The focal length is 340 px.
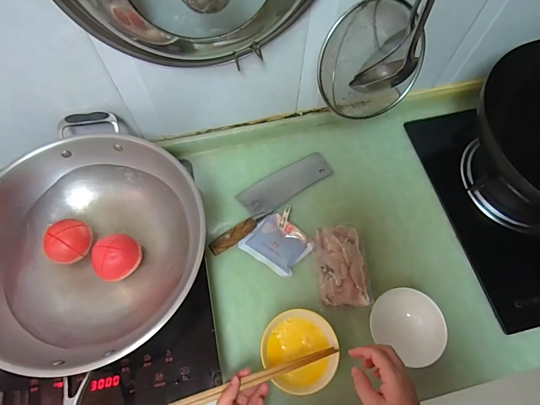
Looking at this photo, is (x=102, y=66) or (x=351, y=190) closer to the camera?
(x=102, y=66)

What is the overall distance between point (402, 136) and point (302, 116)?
21.8cm

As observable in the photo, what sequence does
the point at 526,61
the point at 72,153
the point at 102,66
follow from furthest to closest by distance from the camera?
the point at 526,61 > the point at 72,153 > the point at 102,66

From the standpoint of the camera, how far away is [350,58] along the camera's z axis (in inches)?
22.45

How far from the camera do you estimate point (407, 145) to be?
28.37 inches

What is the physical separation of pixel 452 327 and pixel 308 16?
1.803 ft

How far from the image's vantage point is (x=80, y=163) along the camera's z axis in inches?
21.95

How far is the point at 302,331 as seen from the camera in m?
0.534

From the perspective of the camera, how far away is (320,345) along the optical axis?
522 mm

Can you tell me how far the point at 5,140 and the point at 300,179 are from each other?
21.35 inches

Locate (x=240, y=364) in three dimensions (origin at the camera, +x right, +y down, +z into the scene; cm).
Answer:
(-4.6, 25.6, 54.2)

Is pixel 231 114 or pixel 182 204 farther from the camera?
pixel 231 114

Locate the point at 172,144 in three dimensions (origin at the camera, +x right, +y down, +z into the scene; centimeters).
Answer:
(-18.7, -11.0, 65.7)

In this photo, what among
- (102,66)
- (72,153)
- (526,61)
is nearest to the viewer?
(102,66)

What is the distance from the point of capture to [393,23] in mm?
531

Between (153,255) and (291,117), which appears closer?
(153,255)

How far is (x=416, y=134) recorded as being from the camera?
1.027 m

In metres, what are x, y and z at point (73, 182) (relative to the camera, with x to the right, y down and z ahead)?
(-0.320, -0.032, 0.557)

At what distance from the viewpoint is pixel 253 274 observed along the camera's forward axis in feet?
2.005

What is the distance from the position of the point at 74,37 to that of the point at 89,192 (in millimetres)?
232

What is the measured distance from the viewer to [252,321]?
0.578 meters

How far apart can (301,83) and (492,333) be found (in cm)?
53.8

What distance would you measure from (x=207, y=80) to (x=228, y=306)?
0.385 meters
